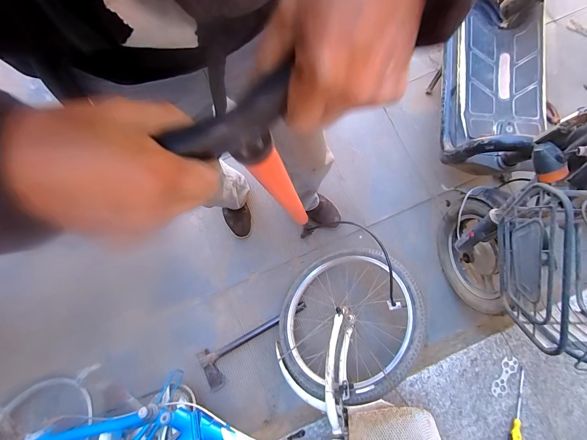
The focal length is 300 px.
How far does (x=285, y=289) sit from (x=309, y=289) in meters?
0.092

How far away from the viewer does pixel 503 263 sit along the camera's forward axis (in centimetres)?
62.8

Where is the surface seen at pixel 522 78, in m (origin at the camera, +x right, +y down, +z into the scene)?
(0.668, -0.411, 0.834)

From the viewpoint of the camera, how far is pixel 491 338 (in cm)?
83.0

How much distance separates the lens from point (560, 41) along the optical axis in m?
1.239

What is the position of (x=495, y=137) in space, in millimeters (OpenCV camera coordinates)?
(492, -200, 698)

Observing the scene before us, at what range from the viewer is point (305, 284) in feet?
3.444

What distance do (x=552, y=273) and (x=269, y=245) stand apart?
851 mm

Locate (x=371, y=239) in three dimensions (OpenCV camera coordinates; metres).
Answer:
(0.299, 0.074, 1.101)

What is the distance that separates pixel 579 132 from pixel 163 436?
4.282 feet

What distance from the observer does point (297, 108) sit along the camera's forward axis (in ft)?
0.606

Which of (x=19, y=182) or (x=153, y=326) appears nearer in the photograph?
(x=19, y=182)

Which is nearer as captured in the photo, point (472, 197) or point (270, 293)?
point (472, 197)

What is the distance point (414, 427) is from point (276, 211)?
0.800 m

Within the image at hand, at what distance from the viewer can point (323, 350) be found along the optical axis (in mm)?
911

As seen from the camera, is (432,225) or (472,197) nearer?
(472,197)

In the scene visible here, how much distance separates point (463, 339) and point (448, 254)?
0.927ft

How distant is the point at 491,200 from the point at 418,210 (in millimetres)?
343

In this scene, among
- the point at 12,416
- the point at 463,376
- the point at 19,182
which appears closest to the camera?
the point at 19,182

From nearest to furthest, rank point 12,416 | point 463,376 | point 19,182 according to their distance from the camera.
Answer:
point 19,182 → point 463,376 → point 12,416

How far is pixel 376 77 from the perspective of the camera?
0.576 feet

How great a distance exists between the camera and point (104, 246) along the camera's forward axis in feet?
4.055

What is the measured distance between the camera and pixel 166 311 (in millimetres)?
1144
